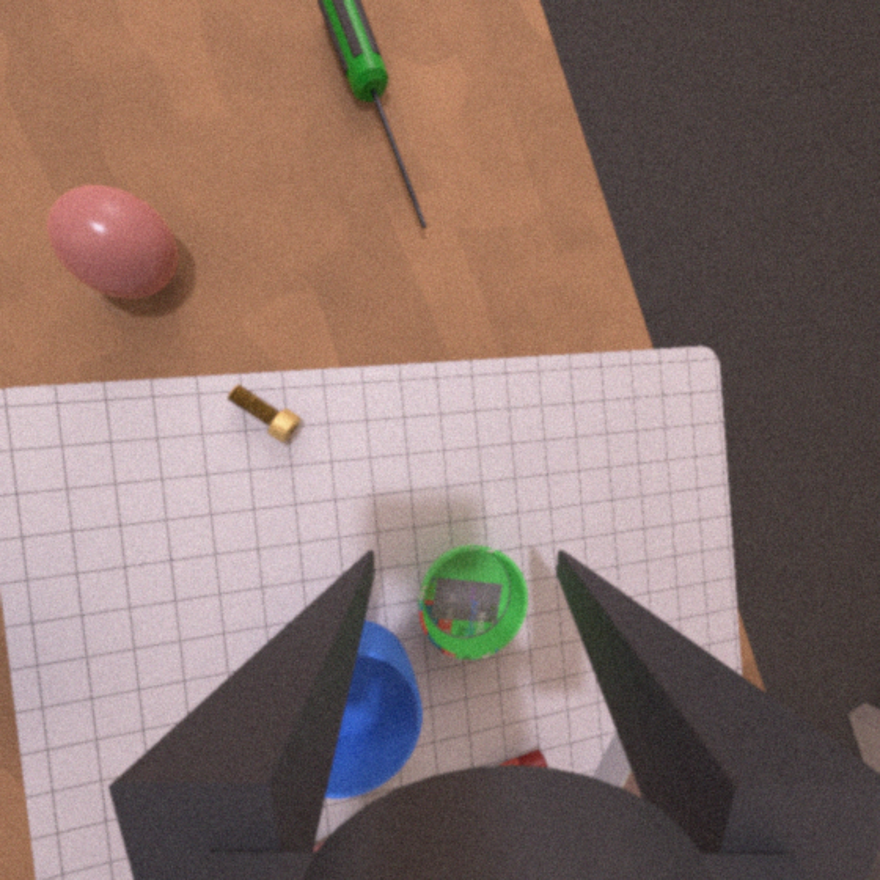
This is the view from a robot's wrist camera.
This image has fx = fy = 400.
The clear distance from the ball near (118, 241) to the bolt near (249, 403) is 51 millimetres.
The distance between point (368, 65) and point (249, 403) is 170 millimetres.
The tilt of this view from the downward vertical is 11°.
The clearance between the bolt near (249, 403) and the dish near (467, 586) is 96 millimetres.
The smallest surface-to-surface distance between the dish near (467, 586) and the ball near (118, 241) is 178 millimetres.
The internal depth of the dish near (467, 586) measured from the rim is 14 millimetres.
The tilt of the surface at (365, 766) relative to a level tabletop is 89°.
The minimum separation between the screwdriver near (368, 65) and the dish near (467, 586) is 164 millimetres.
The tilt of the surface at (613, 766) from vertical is 0°.
